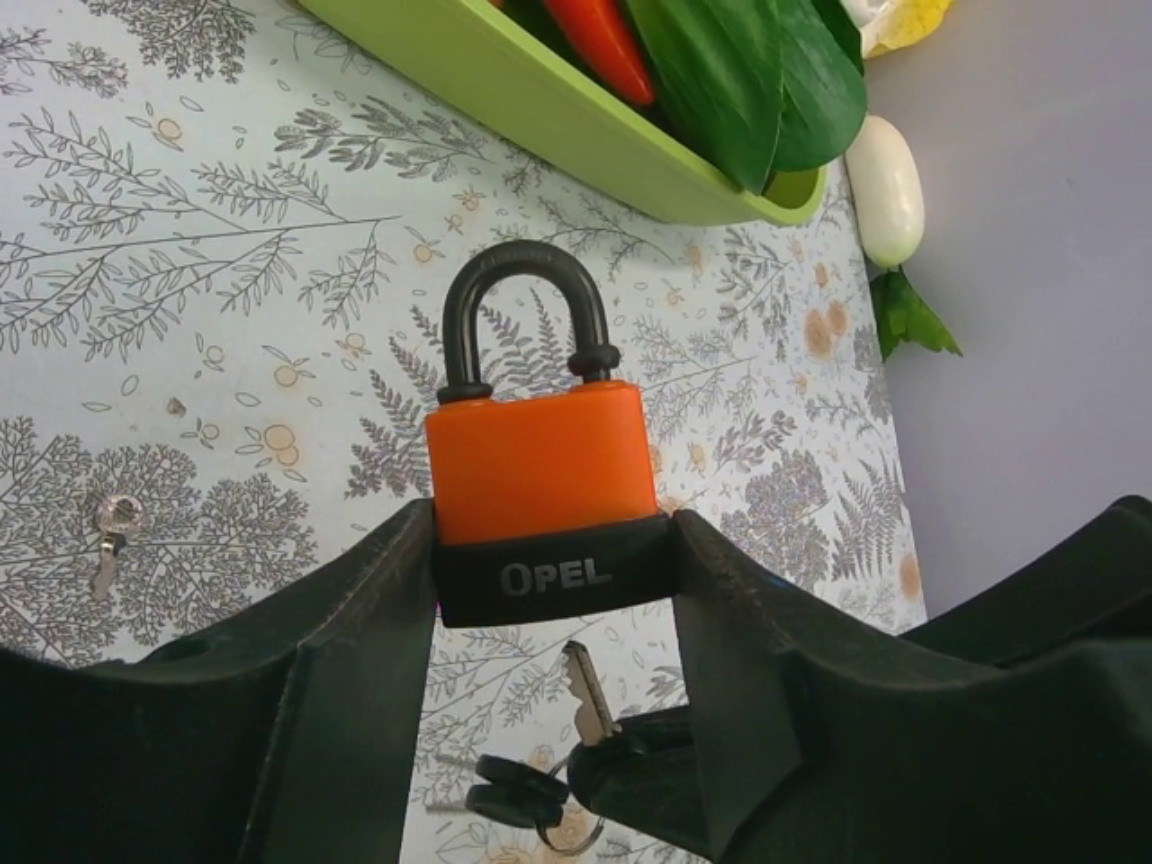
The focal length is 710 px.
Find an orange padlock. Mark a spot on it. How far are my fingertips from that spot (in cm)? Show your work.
Where the fingertips would meet: pixel (555, 524), depth ≈ 14.9 cm
Orange padlock: pixel (542, 472), depth ≈ 13.0 cm
Forward = object depth − fingertip depth = 13.0 − 14.9 = -1.9 cm
Right of the fingertips ≈ -0.2 cm
Down from the fingertips ≈ -1.2 cm
Distance = √(forward² + right² + down²) = √((-1.9)² + (-0.2)² + (-1.2)²) = 2.3 cm
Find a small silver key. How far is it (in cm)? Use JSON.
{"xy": [598, 728], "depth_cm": 15.0}
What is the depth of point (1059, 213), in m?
0.559
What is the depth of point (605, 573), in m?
0.128
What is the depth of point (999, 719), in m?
0.043
